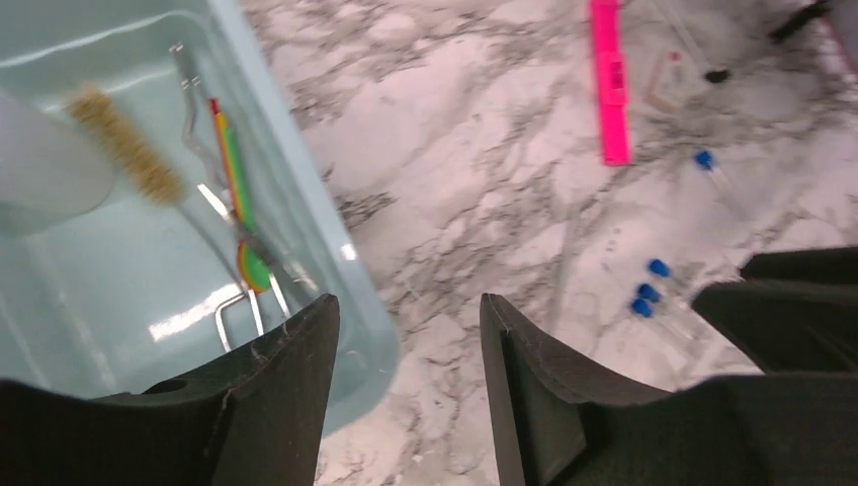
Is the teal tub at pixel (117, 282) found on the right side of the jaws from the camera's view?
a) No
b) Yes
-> a) No
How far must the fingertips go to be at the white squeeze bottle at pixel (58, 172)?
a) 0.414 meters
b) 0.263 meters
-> b) 0.263 meters
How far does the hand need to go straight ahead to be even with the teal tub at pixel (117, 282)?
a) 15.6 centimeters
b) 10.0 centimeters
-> b) 10.0 centimeters
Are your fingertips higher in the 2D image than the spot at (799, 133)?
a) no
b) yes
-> a) no
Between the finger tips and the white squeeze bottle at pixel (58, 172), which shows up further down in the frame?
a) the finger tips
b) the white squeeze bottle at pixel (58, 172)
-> a) the finger tips
